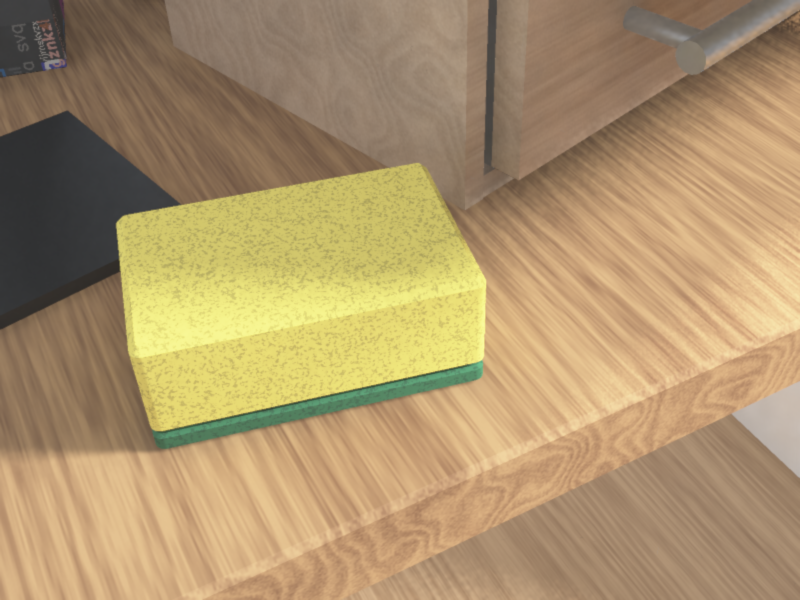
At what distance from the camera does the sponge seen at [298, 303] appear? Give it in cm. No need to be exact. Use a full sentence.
The camera sees the sponge seen at [298, 303] at a depth of 25 centimeters.
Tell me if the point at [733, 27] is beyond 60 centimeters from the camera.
No.
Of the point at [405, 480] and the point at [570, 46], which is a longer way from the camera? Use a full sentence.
Of the point at [405, 480] and the point at [570, 46], the one with the larger depth is the point at [570, 46].
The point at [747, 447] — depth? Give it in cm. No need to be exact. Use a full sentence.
The camera sees the point at [747, 447] at a depth of 129 centimeters.
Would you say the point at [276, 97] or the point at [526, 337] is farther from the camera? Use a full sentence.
In terms of distance to the camera, between the point at [276, 97] and the point at [526, 337] the larger belongs to the point at [276, 97].
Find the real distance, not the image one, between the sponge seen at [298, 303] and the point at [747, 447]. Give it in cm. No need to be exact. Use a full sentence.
The vector from the sponge seen at [298, 303] to the point at [747, 447] has a length of 117 centimeters.
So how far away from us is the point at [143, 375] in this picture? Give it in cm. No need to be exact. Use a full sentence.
Seen from the camera, the point at [143, 375] lies at a depth of 24 centimeters.
